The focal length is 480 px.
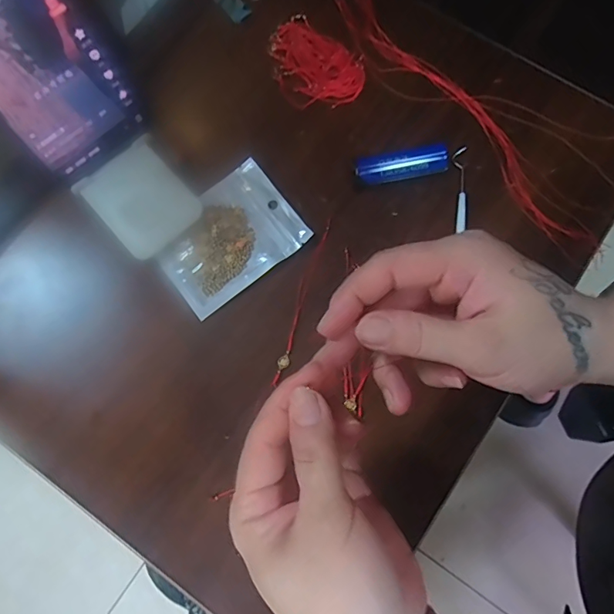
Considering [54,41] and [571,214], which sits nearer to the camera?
[54,41]

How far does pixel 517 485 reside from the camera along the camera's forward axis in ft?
2.340

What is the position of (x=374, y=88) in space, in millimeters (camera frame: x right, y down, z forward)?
(56, -181, 397)

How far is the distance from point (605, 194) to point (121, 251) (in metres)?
0.375

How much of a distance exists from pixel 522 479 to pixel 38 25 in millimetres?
773

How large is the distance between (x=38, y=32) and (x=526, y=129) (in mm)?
350

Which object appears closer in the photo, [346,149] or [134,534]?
[134,534]

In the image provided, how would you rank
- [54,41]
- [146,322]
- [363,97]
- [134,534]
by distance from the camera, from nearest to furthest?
[54,41] → [134,534] → [146,322] → [363,97]

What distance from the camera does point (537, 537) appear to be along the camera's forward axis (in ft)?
2.306

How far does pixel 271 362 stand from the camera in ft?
1.149

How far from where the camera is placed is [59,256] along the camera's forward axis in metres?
0.368

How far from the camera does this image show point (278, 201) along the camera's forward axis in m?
0.375

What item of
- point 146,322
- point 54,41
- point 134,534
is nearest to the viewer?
point 54,41

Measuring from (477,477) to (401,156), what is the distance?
547mm

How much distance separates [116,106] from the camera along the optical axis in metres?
0.312

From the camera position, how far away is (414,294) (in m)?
0.234

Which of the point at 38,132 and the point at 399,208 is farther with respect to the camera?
the point at 399,208

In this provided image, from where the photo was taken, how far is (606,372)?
0.744 ft

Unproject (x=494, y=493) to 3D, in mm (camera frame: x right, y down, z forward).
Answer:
(282, 280, 719)

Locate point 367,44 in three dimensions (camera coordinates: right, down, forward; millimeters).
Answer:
(51, -222, 407)

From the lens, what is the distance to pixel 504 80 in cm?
39.3

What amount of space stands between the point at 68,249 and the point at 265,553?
27.9 cm

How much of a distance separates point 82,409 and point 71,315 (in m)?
0.073
